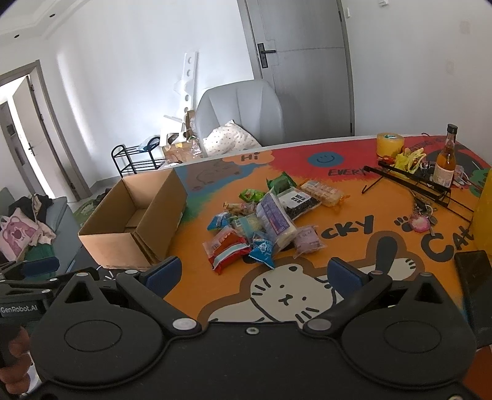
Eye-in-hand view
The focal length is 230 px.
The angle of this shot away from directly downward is 55 deg.
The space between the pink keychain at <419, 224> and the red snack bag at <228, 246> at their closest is 28.8 cm.
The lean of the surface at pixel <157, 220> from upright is 5 deg.
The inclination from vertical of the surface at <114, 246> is 3 deg.
